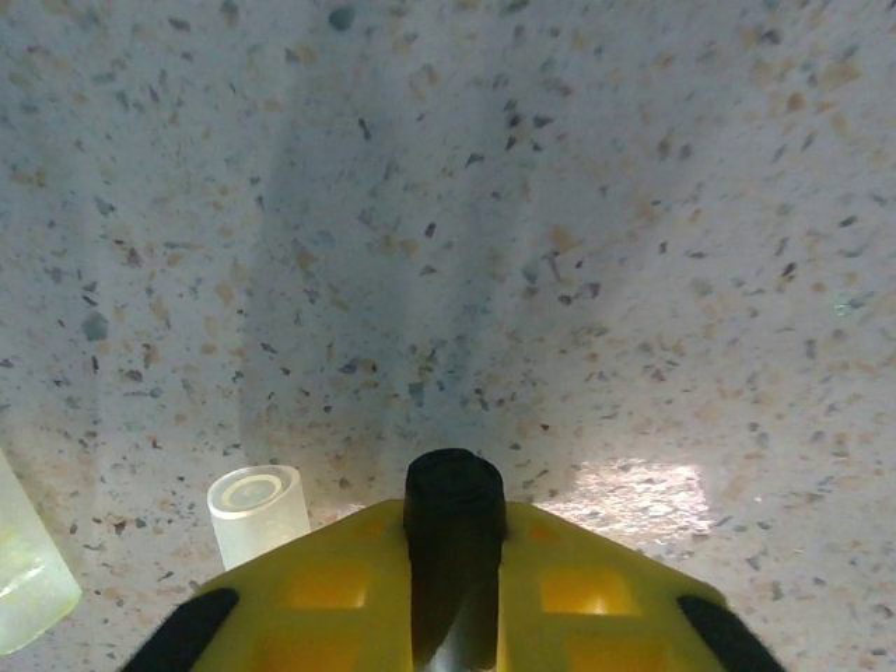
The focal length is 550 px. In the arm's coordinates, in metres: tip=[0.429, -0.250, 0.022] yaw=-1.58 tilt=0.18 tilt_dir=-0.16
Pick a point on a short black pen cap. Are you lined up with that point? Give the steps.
Short black pen cap: pixel (454, 493)
Going straight down, the gripper lands at: (455, 535)
Offset right in the picture ~ 0.000 m
Offset up in the picture ~ 0.015 m
Picture right, in the arm's axes = (cos(yaw), sin(yaw)) = (cos(-1.58), sin(-1.58)) = (-0.009, -1.000)
Picture up, in the arm's axes = (-sin(yaw), cos(yaw)) = (1.000, -0.009)
Move = offset right * picture right + offset up * picture up = 0.000 * (-0.009, -1.000) + 0.015 * (1.000, -0.009) = (0.015, 0.000) m
Goal = tip + move = (0.429, -0.250) + (0.015, 0.000) = (0.444, -0.250) m
Distance to move = sqrt(0.015**2 + 0.000**2) = 0.015 m
Lined up (within 0.02 m)? 0.015 < 0.02, so yes
